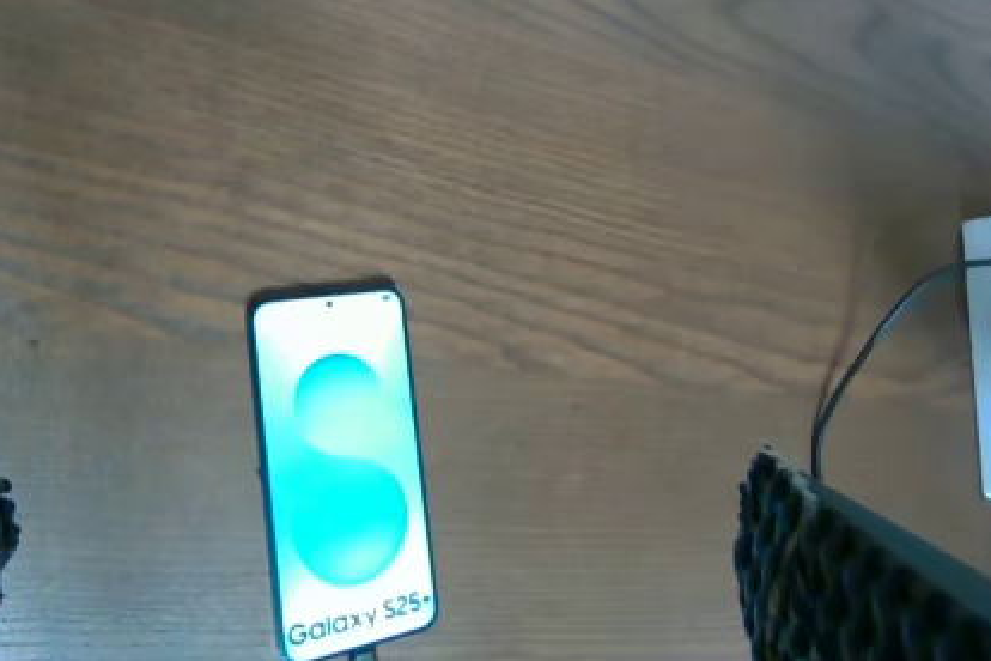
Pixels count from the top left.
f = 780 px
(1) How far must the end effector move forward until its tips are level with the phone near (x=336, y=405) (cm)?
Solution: 21.1 centimetres
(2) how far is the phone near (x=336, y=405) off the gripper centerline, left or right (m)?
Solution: Left 0.020 metres
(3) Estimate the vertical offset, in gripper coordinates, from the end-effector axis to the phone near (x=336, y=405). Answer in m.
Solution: Down 0.151 metres
